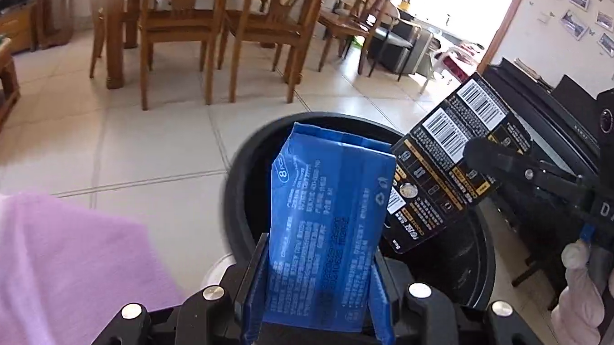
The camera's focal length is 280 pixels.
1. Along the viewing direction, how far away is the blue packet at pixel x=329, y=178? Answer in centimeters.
The estimated depth of the blue packet at pixel x=329, y=178 from the camera is 9.2 cm.
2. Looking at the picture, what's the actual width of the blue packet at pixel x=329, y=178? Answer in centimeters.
The blue packet at pixel x=329, y=178 is roughly 3.7 cm across.
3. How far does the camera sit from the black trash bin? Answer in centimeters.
The black trash bin is at a depth of 26.8 cm.
